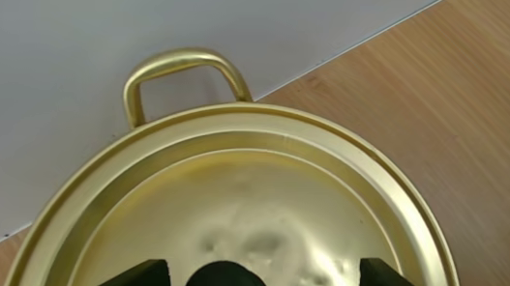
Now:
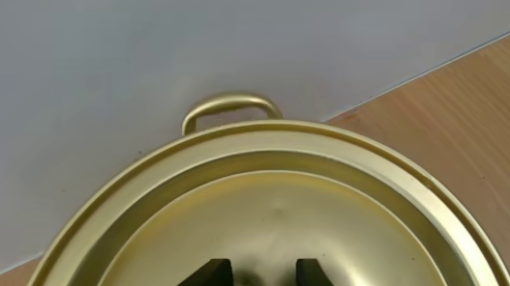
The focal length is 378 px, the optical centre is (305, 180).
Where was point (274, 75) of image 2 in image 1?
[225, 32]
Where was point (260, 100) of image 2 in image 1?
[213, 57]
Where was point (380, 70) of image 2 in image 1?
[343, 23]
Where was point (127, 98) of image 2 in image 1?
[51, 63]
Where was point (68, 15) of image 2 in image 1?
out of view
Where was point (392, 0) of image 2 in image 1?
out of view
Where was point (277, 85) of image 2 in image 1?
[230, 43]
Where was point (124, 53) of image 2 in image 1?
[36, 6]
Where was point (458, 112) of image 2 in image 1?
[427, 66]
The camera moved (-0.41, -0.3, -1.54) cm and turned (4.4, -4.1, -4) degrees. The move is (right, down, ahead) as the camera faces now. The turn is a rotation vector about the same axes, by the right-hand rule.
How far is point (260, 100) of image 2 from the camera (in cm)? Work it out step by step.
Same point in image 1: (213, 57)
Lens distortion: small
Corrected for the turn = (213, 57) rotated by (-4.4, 4.1, 4) degrees = (250, 85)
Disparity in y = 85 - 100 = -15 px
Pixels from centre = 85 - 180 = -95 px
Depth = (focal length · move down - pixels from centre · move ahead) / disparity = (378 · (-0.3) - (-95) · (-1.54)) / (-15) = (-113.4 - 146.3) / (-15) = -259.7 / (-15) = 17.3 cm
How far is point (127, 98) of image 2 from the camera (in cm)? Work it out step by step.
Same point in image 1: (51, 63)
Lens distortion: small
Corrected for the turn = (51, 63) rotated by (-4.4, 4.1, 4) degrees = (100, 83)
Disparity in x = 100 - 127 = -27 px
Pixels from centre = 100 - 305 = -205 px
Depth = (focal length · move right - pixels from centre · move ahead) / disparity = (378 · (-0.41) - (-205) · (-1.54)) / (-27) = (-154.98 - 315.7) / (-27) = -470.68 / (-27) = 17.4 cm
